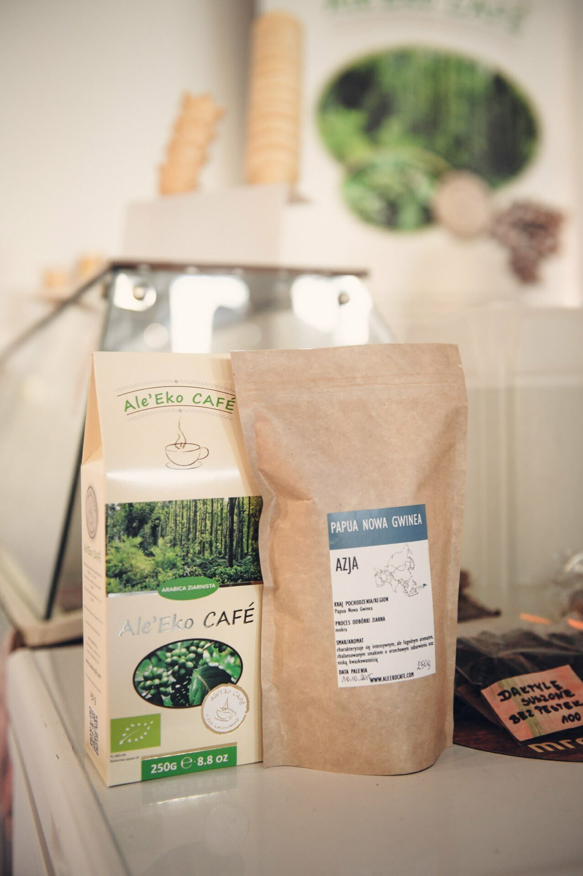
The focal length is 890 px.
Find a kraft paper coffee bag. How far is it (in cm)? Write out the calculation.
Pixel: (359, 551)
Edges: (355, 348), (359, 772)
Apparent size = √((359 − 355)² + (772 − 348)²) = 424 px
True size ≈ 21.4 cm
Depth = focal length × true size ÷ apparent size = 890 × 21.4 ÷ 424 = 44.9 cm
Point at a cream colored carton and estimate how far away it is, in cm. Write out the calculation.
Pixel: (169, 570)
Edges: (162, 353), (173, 774)
Apparent size = √((173 − 162)² + (774 − 353)²) = 421 px
True size ≈ 21.1 cm
Depth = focal length × true size ÷ apparent size = 890 × 21.1 ÷ 421 = 44.6 cm
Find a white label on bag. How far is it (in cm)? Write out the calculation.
Pixel: (380, 596)
Edges: (379, 508), (384, 683)
Apparent size = √((384 − 379)² + (683 − 508)²) = 175 px
True size ≈ 8.8 cm
Depth = focal length × true size ÷ apparent size = 890 × 8.8 ÷ 175 = 44.8 cm
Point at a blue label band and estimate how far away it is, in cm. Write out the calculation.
Pixel: (377, 526)
Edges: (328, 532), (426, 521)
Apparent size = √((426 − 328)² + (532 − 521)²) = 99 px
True size ≈ 5.0 cm
Depth = focal length × true size ÷ apparent size = 890 × 5.0 ÷ 99 = 44.9 cm
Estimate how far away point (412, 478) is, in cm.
45.4
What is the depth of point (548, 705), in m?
0.489
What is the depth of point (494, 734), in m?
0.489
